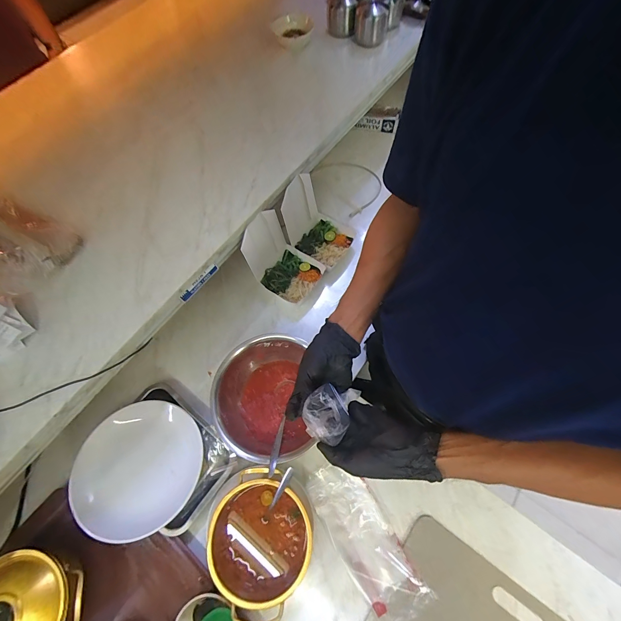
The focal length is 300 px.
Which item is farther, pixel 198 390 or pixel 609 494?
pixel 198 390

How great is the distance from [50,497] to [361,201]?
971mm

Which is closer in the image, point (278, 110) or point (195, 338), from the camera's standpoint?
point (195, 338)

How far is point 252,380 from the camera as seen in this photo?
0.690m

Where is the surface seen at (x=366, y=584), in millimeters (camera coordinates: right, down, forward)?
(97, 476, 528)

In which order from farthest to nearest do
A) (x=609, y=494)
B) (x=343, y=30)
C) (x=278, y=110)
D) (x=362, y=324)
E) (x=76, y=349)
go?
(x=278, y=110)
(x=343, y=30)
(x=76, y=349)
(x=362, y=324)
(x=609, y=494)

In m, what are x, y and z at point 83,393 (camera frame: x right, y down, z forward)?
(-0.370, 0.135, 0.494)

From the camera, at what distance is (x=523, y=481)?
12.77 inches

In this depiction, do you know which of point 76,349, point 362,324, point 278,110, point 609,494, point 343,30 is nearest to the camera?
point 609,494

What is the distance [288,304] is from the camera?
0.750 metres

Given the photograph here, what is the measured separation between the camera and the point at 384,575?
21.03 inches

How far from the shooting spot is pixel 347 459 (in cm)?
38.9

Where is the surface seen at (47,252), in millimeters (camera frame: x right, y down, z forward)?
(-469, -103, 542)

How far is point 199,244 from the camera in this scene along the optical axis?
23.06 inches

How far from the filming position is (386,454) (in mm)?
374

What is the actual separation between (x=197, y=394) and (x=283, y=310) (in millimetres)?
273

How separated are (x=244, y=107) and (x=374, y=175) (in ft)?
1.762

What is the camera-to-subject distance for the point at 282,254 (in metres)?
0.762

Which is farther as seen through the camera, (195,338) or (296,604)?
(195,338)

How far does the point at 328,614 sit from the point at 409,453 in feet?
1.285

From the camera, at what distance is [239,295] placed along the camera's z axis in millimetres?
758

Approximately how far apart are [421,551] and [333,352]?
41.7 cm

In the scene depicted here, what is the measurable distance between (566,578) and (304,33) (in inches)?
50.60
